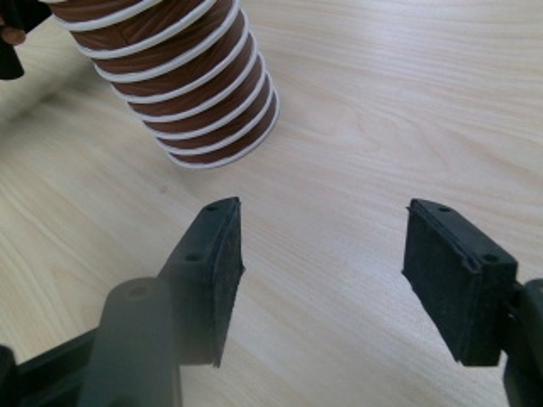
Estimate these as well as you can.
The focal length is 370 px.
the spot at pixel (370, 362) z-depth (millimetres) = 148
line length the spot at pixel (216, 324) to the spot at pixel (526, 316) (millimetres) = 59
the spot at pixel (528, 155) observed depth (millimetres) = 174
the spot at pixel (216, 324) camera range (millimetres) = 78
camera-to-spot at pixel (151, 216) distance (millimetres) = 235
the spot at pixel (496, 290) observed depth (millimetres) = 68
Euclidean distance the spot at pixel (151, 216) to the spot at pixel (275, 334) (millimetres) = 114
